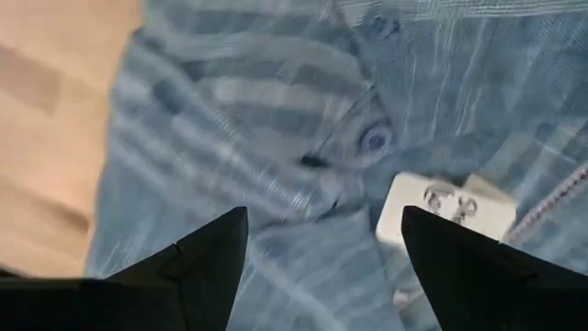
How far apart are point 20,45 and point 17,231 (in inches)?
5.88

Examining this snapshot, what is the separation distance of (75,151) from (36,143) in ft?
0.084

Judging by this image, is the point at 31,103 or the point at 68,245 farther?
the point at 68,245

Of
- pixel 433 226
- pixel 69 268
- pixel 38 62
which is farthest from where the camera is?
pixel 69 268

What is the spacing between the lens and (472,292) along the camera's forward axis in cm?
6.9

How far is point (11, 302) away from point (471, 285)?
0.272 ft

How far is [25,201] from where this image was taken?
0.211 metres

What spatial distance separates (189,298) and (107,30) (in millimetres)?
151

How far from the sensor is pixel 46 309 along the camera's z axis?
0.034 metres

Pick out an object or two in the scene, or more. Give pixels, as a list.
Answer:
- white tag (445,207)
- cloth (275,138)

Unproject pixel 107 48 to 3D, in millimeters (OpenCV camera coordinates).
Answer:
(-99, -62, 154)

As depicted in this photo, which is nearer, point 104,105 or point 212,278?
point 212,278

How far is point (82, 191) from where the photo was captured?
7.99 inches

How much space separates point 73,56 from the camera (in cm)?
15.8

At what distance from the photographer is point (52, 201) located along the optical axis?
21.0cm

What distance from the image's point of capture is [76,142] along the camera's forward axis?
18.4cm

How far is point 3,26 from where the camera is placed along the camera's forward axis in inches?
6.03

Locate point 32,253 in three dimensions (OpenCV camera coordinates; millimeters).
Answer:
(-212, 70, 237)
